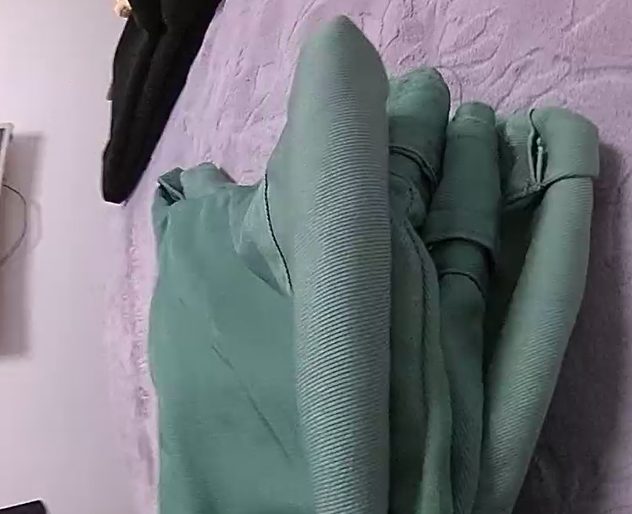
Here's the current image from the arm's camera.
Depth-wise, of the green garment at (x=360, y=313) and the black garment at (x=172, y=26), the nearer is the green garment.
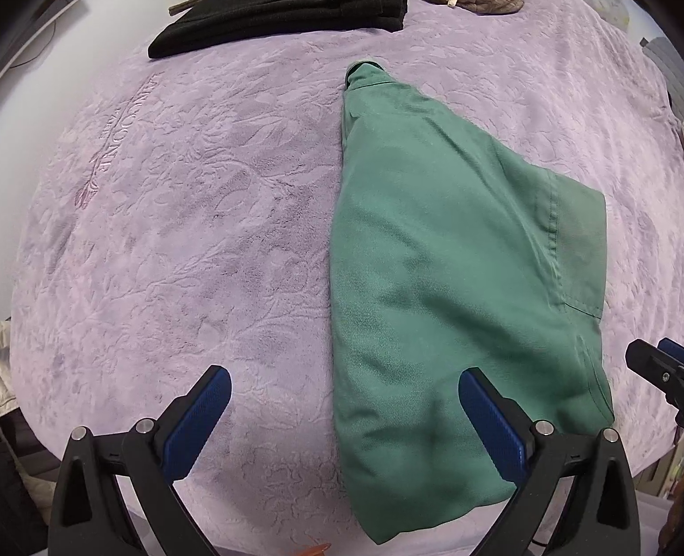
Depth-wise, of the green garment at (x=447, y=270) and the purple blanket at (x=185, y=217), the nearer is the green garment.
